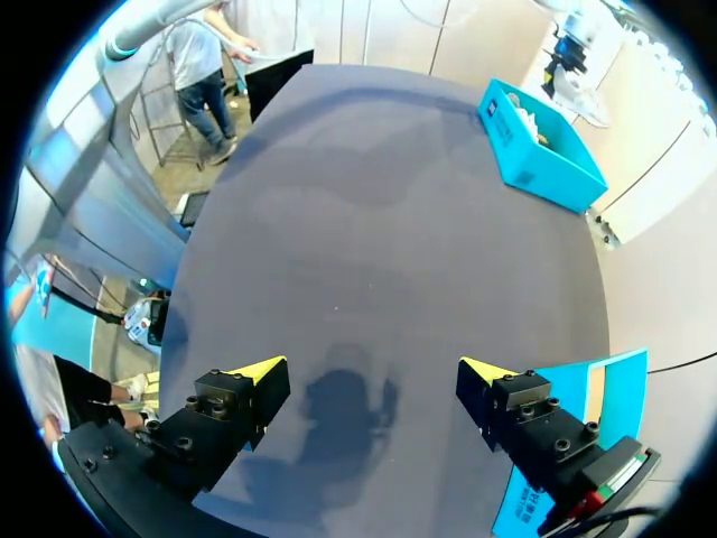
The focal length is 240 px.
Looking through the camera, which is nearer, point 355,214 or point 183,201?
point 355,214

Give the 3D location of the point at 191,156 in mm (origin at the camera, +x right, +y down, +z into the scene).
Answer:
(-1601, -1048, 1402)

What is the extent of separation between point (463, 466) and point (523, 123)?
66.9 centimetres

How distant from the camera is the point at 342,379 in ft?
1.000

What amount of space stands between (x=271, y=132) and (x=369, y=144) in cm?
24.7

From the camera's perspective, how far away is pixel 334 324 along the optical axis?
0.330 meters

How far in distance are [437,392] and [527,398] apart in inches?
10.99

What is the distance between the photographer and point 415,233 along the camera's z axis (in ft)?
1.283

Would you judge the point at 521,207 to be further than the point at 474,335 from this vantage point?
Yes

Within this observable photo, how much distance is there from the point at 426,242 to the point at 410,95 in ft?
1.746

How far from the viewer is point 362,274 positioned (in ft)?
1.178

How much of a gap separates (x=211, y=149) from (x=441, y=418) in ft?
7.363

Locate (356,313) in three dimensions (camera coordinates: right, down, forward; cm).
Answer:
(-2.4, 5.4, 33.8)

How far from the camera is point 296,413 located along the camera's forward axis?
0.281 m

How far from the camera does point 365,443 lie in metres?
0.274

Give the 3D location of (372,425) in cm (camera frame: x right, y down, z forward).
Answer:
(-0.2, 21.0, 28.5)

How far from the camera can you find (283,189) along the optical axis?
402 mm

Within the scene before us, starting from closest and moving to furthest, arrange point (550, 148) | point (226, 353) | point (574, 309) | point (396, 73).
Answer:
point (226, 353)
point (574, 309)
point (550, 148)
point (396, 73)

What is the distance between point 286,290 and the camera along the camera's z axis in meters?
0.340

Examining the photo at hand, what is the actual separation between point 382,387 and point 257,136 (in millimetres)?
602

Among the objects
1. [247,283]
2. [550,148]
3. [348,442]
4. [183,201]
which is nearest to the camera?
[348,442]

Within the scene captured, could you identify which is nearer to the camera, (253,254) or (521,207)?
(253,254)

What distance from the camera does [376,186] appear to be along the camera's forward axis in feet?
1.377
